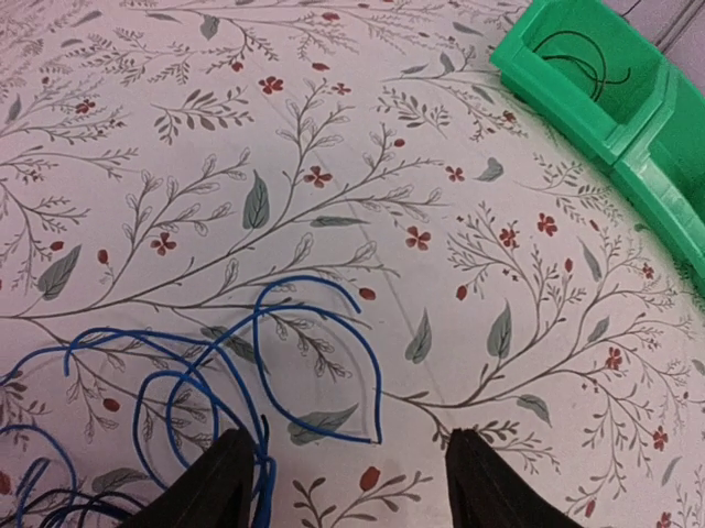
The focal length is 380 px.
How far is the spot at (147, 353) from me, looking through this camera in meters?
0.146 m
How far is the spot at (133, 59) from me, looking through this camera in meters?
0.215 m
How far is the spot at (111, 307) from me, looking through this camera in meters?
0.150 m
